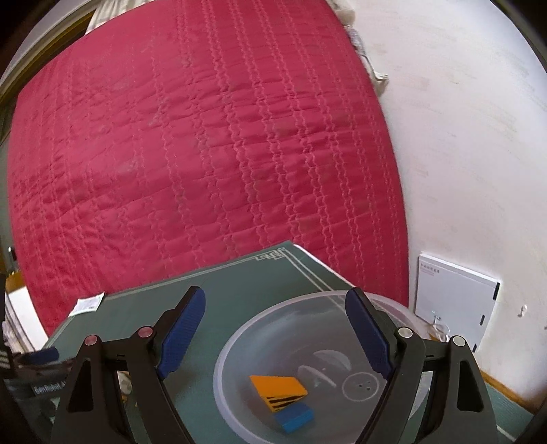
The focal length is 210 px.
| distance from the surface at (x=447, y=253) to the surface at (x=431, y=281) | 0.152 metres |
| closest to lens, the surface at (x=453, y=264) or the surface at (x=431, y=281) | the surface at (x=453, y=264) |
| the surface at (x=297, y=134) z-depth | 0.598 metres |
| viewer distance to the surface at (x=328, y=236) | 0.666 metres |
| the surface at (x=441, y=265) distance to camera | 0.619 metres |
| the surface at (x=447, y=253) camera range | 0.596 metres |
